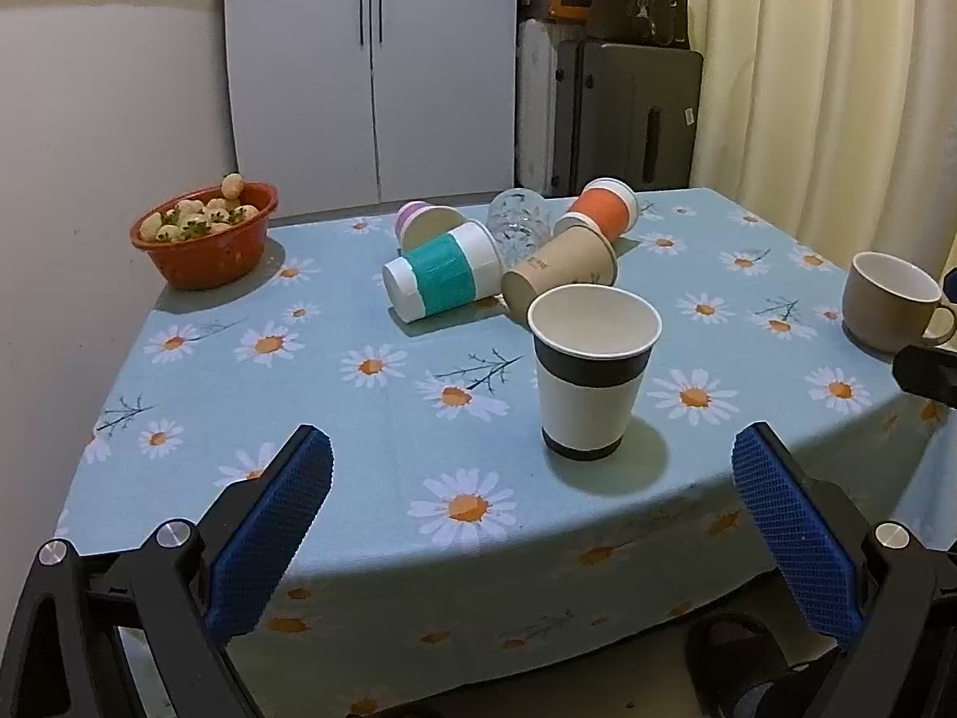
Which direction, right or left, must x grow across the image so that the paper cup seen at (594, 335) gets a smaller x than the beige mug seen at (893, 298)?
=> Right.
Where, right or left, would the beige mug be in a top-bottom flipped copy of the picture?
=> Right.
